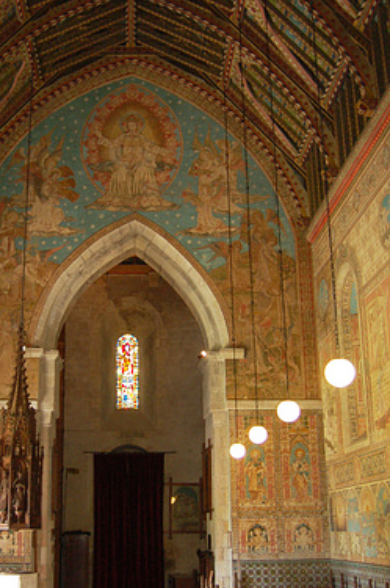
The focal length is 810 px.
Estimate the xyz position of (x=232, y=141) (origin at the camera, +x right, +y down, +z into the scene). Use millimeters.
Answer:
(841, -3426, 18473)

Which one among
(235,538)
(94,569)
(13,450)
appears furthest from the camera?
(94,569)

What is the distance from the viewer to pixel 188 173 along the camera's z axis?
18217 mm

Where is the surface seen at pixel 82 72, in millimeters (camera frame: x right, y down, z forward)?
(-2551, -4983, 18346)

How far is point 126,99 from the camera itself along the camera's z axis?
1857 centimetres

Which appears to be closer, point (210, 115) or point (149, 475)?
point (210, 115)

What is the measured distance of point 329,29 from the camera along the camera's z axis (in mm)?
13095

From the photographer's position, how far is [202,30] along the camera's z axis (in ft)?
55.3

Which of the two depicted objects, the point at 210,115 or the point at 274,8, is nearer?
the point at 274,8

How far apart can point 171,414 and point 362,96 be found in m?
14.5

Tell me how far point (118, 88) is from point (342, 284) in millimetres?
7157

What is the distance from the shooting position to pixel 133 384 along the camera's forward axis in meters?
25.8

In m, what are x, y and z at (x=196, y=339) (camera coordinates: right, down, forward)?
(0.04, 1.47, 26.11)

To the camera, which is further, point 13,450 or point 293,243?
point 293,243

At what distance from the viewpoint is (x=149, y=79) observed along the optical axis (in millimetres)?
18700

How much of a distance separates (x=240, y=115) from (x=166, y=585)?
14203 mm

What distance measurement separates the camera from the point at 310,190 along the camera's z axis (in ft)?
57.6

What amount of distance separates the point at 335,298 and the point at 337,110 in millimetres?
3463

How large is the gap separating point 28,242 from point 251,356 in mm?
5421

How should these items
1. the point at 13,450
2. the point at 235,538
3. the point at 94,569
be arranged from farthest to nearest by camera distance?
1. the point at 94,569
2. the point at 235,538
3. the point at 13,450

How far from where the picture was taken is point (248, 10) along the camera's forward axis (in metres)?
15.2

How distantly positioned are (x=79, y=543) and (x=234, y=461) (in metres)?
9.38

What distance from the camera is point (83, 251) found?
17573 millimetres
